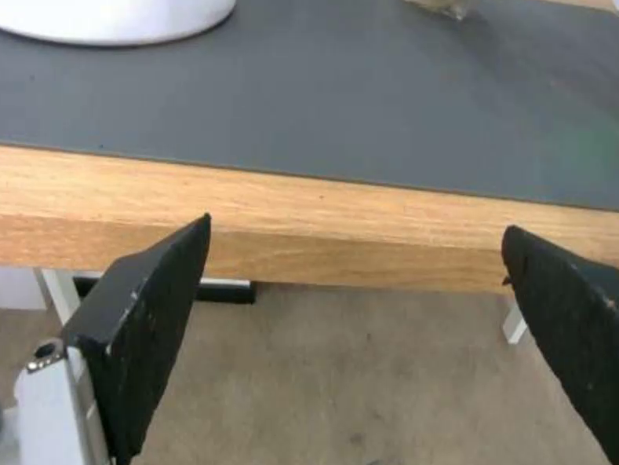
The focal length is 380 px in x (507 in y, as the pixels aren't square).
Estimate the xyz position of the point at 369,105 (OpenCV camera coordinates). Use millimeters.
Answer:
(37, -59, 237)

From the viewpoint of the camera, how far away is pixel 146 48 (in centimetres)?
25.0

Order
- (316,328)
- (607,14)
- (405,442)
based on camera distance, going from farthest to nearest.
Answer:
1. (316,328)
2. (405,442)
3. (607,14)

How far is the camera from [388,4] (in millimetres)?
385

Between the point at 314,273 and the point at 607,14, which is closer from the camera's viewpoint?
the point at 314,273

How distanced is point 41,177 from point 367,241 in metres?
0.136

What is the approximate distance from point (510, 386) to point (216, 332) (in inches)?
29.10

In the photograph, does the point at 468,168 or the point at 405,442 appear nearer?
the point at 468,168

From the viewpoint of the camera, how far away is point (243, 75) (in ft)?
0.799

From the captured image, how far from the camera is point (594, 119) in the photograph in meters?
0.265

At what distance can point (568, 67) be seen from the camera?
33.3cm

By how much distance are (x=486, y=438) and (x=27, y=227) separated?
2.960ft

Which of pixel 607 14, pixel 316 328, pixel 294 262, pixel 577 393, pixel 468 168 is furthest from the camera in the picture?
pixel 316 328

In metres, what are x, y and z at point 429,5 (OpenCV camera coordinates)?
(0.122, -0.173, 0.387)

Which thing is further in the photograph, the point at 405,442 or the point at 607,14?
the point at 405,442

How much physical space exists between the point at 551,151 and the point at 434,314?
88.3 centimetres

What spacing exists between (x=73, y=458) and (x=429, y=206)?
15.4 centimetres

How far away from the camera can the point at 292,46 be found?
28.4cm

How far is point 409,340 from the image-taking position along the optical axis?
0.990m

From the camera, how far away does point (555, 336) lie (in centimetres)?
9.9

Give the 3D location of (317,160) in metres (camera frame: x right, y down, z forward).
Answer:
(0.004, -0.027, 0.192)

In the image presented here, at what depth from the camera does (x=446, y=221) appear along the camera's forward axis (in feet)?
0.565

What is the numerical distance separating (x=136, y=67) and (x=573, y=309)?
0.770 ft
